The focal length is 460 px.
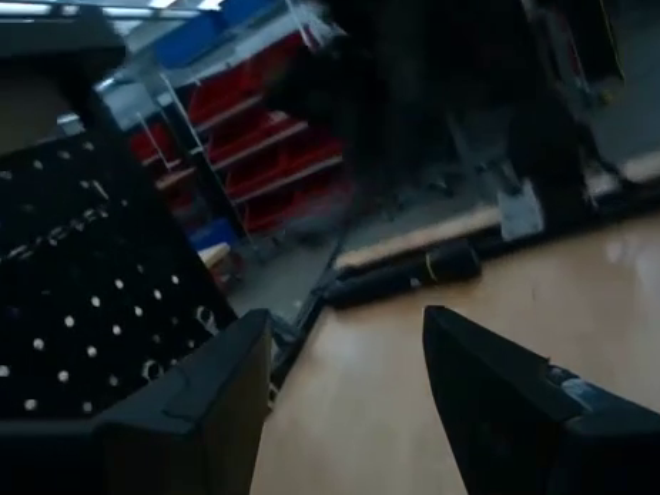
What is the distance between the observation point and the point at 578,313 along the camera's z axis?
454mm

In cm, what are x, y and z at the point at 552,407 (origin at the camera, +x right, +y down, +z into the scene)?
(3.0, 2.2, 6.4)

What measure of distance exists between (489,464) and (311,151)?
3545 mm

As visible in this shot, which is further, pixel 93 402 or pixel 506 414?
pixel 93 402

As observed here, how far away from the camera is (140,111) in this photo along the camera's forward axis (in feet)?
12.48

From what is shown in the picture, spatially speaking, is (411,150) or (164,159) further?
(164,159)

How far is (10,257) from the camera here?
0.35m

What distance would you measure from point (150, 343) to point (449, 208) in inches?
113.36

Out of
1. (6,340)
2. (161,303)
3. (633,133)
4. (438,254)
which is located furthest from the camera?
(633,133)

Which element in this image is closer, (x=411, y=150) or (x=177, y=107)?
(x=411, y=150)

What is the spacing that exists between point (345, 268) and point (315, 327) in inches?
5.01

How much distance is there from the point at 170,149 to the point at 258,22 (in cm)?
125.2

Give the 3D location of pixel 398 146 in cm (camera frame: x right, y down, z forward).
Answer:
(3.0, -4.5, 20.6)

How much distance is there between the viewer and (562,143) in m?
0.54

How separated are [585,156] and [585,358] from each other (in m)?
0.27

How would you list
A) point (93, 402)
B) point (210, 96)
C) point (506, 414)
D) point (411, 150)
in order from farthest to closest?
point (210, 96) > point (93, 402) > point (411, 150) > point (506, 414)

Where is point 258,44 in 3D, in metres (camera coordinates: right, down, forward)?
(-0.541, -1.526, 3.449)

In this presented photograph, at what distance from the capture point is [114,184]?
46.3 centimetres

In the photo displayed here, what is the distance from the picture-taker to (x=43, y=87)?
1.236ft

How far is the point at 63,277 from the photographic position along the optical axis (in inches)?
15.05

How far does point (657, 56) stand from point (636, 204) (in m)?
4.51

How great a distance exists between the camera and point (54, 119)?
43.8cm

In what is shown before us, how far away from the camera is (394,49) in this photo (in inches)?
7.83
